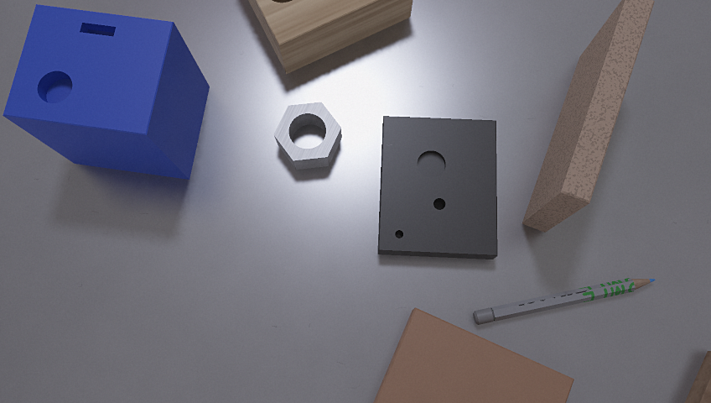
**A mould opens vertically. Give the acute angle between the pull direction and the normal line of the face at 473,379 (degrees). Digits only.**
0

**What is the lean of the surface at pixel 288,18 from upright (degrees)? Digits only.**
90

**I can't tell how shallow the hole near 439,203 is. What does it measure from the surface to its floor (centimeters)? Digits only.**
1

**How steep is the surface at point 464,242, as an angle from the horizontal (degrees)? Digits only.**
0

